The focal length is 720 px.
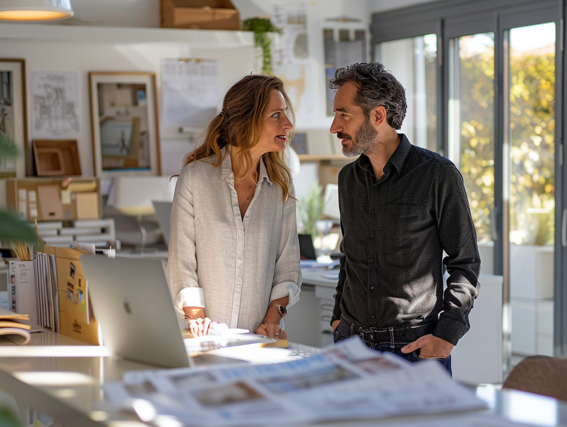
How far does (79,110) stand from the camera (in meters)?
5.52

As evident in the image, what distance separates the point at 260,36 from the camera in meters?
5.87

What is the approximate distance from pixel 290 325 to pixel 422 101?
269cm

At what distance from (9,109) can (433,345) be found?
422cm

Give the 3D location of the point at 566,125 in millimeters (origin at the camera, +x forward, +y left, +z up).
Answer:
(4713, -1859, 578)

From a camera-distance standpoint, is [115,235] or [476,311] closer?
[476,311]

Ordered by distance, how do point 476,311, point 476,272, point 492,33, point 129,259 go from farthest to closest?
point 492,33
point 476,311
point 476,272
point 129,259

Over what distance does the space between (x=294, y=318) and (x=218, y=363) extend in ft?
8.18

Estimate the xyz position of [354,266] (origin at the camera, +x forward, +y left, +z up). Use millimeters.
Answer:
(2228, -221, -165)

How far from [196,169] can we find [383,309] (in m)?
0.72

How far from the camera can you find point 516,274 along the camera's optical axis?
513 cm

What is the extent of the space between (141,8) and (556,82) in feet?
10.4

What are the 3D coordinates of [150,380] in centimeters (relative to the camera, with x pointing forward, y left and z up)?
(118, 22, -27)

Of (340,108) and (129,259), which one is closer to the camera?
(129,259)

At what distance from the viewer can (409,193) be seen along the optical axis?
6.98 ft

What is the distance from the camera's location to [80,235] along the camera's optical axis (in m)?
5.17

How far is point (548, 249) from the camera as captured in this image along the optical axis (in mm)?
4889

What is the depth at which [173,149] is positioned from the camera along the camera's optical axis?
5802 millimetres

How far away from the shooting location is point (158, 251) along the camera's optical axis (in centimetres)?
540

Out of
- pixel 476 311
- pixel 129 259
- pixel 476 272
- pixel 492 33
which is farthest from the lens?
pixel 492 33

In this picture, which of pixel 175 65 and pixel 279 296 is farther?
pixel 175 65

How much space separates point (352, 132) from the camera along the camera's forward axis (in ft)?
7.38

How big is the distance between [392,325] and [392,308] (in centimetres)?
5
